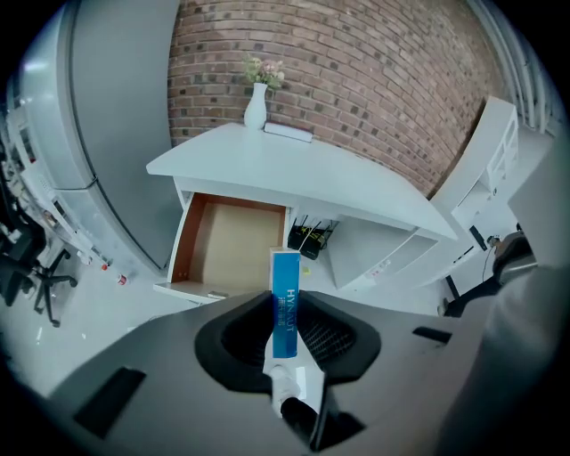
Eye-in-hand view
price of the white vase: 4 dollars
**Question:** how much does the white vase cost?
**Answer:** 4 dollars

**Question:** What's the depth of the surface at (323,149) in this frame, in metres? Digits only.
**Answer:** 0.583

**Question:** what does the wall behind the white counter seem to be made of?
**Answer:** it looks like it's made of brick.

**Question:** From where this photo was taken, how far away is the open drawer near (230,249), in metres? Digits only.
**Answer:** 0.444

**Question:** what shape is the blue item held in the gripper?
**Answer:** it's a long, thin rectangular box.

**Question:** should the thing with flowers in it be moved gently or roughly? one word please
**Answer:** gently

